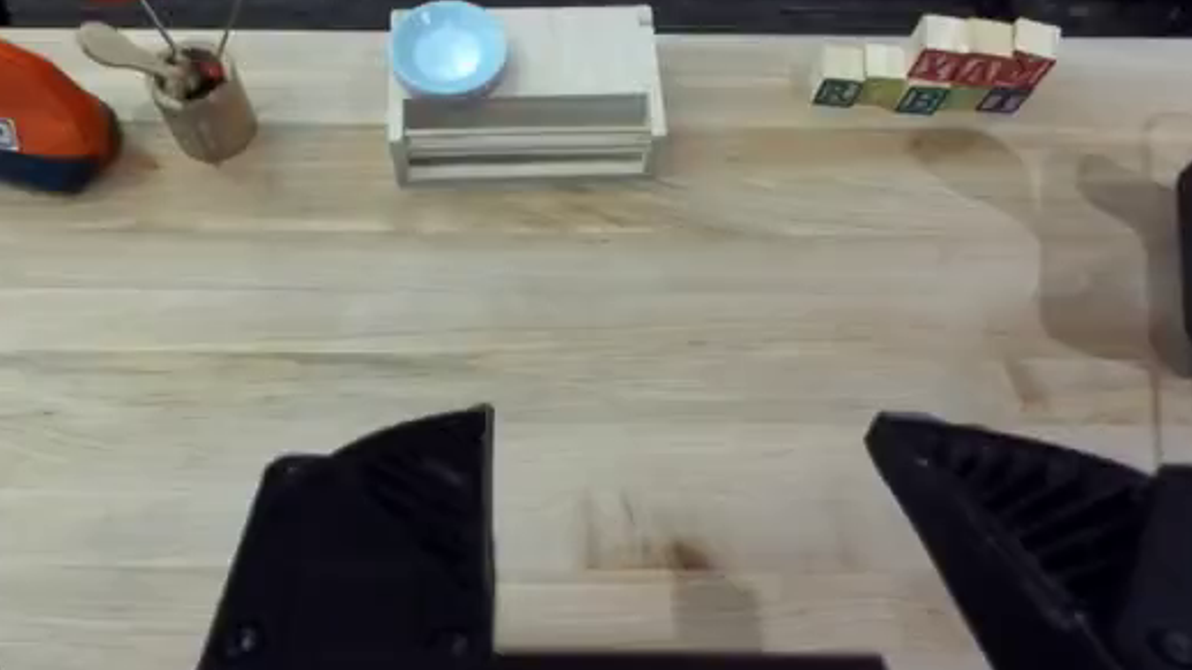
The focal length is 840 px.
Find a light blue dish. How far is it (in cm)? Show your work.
Position in the image: (449, 47)
Edge pixels: (390, 49), (507, 49)
Apparent size = 507 - 390 = 117 px
True size ≈ 7.9 cm
Distance from the camera = focal length × true size / apparent size = 840 × 7.9 / 117 = 56.7 cm
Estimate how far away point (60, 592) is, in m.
0.493
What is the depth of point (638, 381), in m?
0.544
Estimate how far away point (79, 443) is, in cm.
52.8
